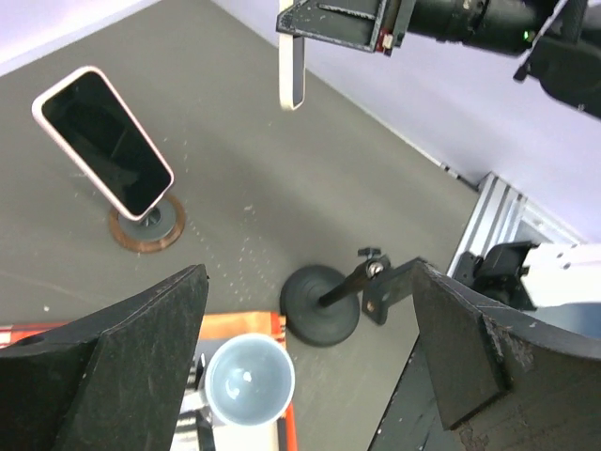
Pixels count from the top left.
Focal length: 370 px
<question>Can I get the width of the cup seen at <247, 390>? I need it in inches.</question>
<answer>3.3</answer>
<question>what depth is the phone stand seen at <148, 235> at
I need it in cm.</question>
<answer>47.0</answer>
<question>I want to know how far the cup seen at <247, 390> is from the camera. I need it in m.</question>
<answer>0.410</answer>
